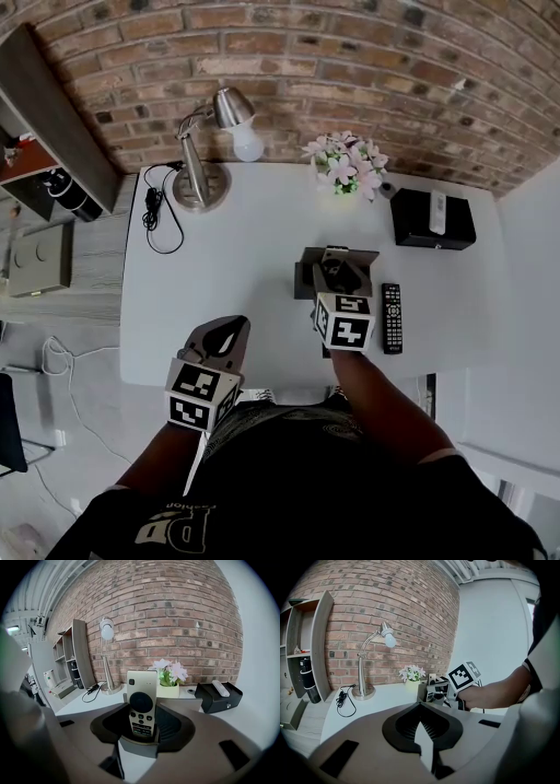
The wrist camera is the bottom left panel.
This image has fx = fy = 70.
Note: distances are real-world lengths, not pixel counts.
Q1. So how far is point <162, 681> from point <198, 709>? Tell me briefly.
A1. roughly 189 millimetres

Q2. Is the cream remote control at <142, 704> nearer the camera than point <120, 647>, or is it the reverse? Answer in a sentence.
A2. The cream remote control at <142, 704> is nearer.

Q3. How far does point <86, 647> lie from the point of view of this shot? Answer in a sentence.
A3. I'd estimate 480 millimetres.

